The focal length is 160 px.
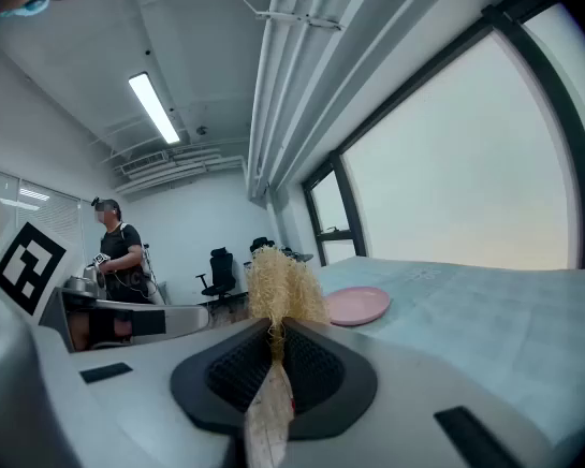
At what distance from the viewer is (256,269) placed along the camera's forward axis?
126 mm

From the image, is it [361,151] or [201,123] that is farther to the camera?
[201,123]

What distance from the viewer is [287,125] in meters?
1.277

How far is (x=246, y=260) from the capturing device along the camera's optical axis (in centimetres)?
310.4

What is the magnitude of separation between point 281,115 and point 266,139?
56.8 cm

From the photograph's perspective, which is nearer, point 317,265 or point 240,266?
point 317,265

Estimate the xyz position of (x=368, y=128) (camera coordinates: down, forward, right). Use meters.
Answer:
(-0.858, 1.142, 0.633)

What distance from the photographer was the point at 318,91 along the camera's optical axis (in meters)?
0.994

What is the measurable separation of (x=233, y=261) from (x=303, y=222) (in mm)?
1622

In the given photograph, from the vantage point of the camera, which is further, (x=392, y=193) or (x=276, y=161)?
(x=276, y=161)

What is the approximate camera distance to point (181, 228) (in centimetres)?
278.1

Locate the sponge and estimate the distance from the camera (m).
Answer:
[280, 284], 0.115 m

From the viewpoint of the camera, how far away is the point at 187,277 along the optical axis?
8.970 ft

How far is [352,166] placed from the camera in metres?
1.514

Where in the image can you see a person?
(119, 253)

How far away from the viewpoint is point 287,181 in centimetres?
234.4

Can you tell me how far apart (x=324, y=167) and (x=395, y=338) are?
1.866 m

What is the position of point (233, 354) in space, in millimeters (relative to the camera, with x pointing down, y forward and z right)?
(59, 65, -28)

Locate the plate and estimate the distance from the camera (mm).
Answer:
(355, 305), 543 mm

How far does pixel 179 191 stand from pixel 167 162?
0.671 m
